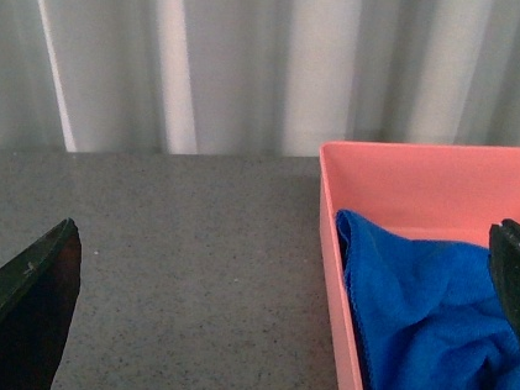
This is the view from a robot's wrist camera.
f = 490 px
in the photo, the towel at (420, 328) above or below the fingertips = below
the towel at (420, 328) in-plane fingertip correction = right 12.6 cm, down 23.6 cm
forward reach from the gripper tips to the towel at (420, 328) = 15.7 cm
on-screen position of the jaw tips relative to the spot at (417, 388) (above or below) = above
